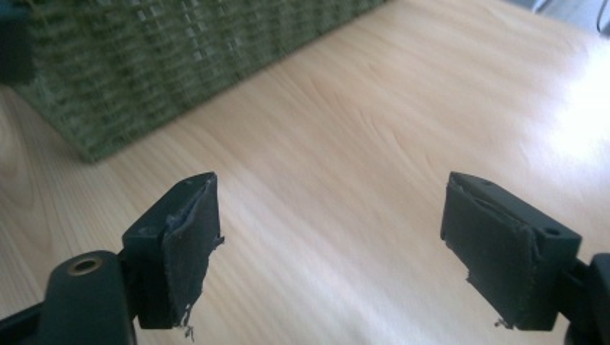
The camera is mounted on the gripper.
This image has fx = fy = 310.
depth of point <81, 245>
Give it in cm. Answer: 19.9 cm
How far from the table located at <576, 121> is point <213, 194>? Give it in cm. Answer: 30.2 cm
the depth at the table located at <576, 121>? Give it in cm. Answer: 25.5 cm
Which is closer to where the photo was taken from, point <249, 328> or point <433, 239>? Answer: point <249, 328>
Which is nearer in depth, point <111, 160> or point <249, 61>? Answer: point <111, 160>
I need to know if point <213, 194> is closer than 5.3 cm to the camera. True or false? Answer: false
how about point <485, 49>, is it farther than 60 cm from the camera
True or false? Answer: false
